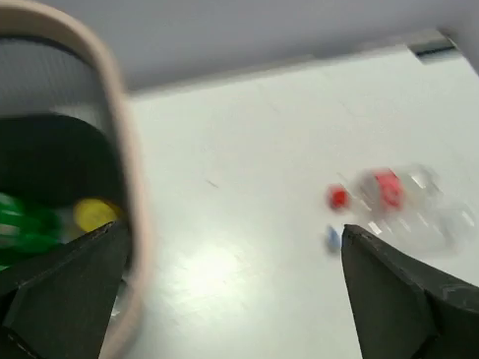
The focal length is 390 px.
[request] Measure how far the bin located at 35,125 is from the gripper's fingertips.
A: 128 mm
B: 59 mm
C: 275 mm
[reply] C
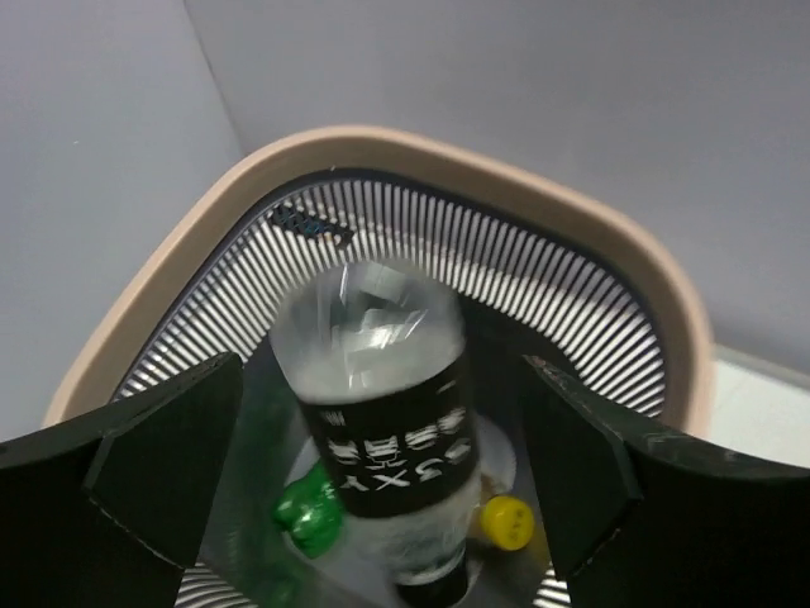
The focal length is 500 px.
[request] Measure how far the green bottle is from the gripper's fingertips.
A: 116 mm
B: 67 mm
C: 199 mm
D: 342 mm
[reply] D
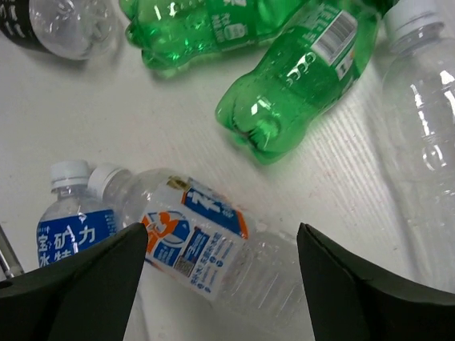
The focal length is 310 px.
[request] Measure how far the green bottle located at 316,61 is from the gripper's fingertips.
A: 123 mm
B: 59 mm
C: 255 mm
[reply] A
